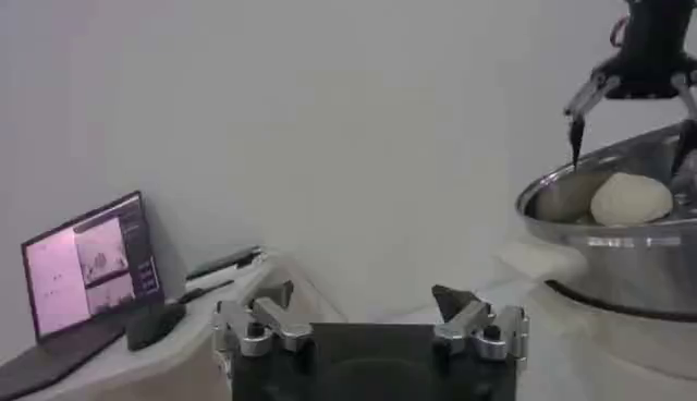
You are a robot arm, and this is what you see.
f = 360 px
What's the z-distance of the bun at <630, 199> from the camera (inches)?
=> 15.3 inches
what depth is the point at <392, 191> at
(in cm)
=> 69.9 centimetres
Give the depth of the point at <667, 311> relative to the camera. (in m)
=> 0.251 metres
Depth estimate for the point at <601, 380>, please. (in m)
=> 0.347 metres
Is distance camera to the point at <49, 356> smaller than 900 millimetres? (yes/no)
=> yes
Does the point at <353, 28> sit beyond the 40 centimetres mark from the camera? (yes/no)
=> yes
